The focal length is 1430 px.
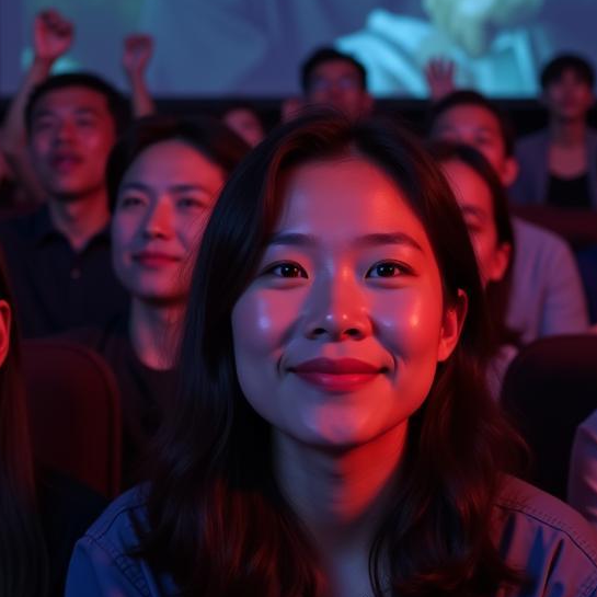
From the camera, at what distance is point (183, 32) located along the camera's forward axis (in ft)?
24.7

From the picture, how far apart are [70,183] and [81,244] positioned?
0.56 feet

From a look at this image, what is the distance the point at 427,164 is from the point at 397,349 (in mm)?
197

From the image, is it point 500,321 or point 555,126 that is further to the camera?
point 555,126

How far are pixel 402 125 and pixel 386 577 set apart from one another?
0.44 m

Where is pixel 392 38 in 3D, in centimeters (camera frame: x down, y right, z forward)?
(-138, 50, 765)

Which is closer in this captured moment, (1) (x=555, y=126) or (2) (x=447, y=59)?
(1) (x=555, y=126)

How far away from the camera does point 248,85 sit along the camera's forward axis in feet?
25.0

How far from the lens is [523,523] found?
1.32 metres

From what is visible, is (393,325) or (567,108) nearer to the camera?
(393,325)

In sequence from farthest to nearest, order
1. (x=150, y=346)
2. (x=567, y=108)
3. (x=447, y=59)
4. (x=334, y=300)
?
1. (x=447, y=59)
2. (x=567, y=108)
3. (x=150, y=346)
4. (x=334, y=300)

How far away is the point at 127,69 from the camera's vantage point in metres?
5.68

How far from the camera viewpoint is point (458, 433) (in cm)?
142

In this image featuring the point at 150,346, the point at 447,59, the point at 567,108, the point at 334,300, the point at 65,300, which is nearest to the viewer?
the point at 334,300

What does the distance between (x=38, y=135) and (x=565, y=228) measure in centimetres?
176

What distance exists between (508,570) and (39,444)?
1002 mm

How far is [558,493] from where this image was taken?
6.97 ft

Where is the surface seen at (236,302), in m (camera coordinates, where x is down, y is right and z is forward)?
(0.00, -0.06, 1.33)

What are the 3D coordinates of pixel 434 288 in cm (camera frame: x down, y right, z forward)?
(-1, 13, 133)

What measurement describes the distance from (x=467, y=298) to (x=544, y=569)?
0.29 meters

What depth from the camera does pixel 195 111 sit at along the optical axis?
757 cm

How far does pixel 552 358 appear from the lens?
84.8 inches

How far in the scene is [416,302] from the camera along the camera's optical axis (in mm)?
1301
